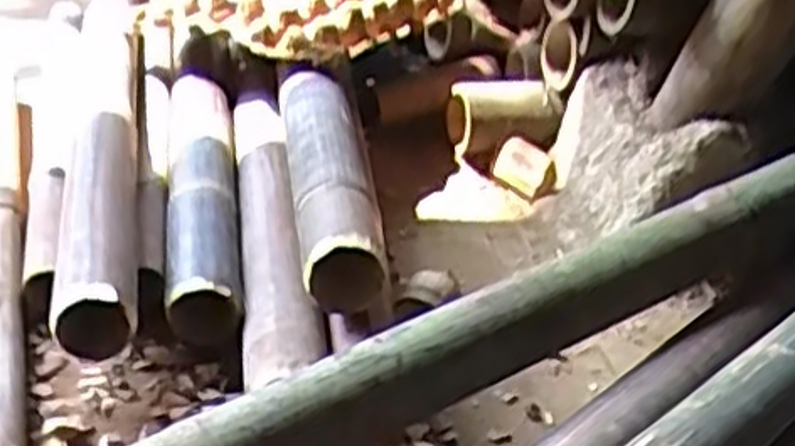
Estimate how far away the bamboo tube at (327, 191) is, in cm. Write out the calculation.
Endpoints: (316, 71), (349, 314)
Actual span: about 23.0 cm
Span in pixels = sqrt((349 - 316)^2 + (314 - 71)^2) = 245 px
Focal length: about 1030 px
Depth = focal length * actual span / span in pixels = 1030 * 23.0 / 245 = 96.7 cm
